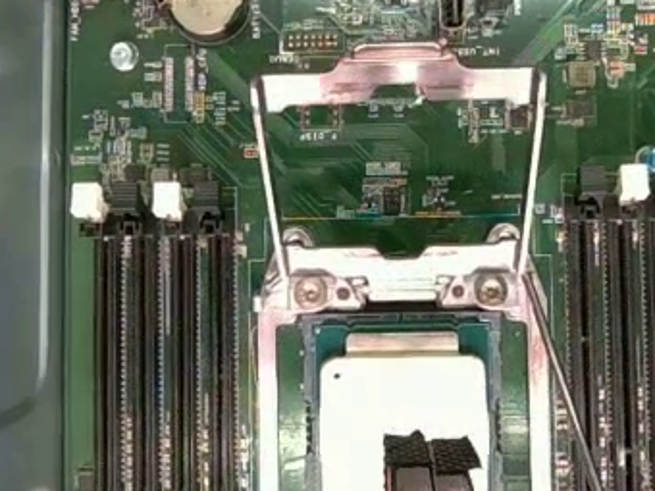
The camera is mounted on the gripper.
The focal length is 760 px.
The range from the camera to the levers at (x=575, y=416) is 19.7cm.
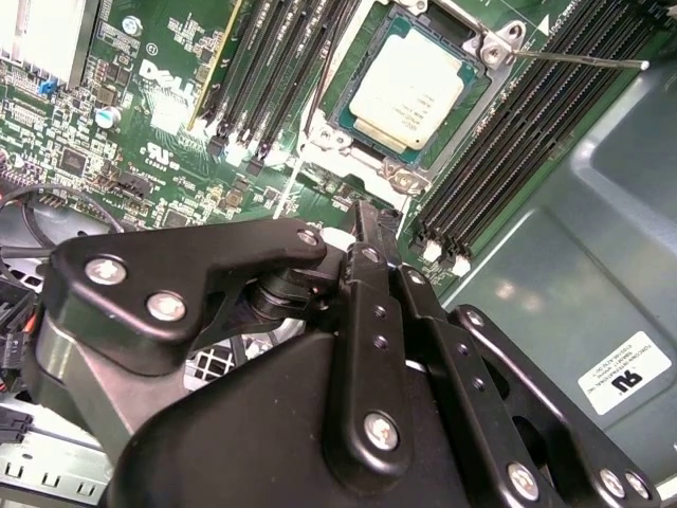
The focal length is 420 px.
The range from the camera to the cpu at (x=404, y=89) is 19.0cm.
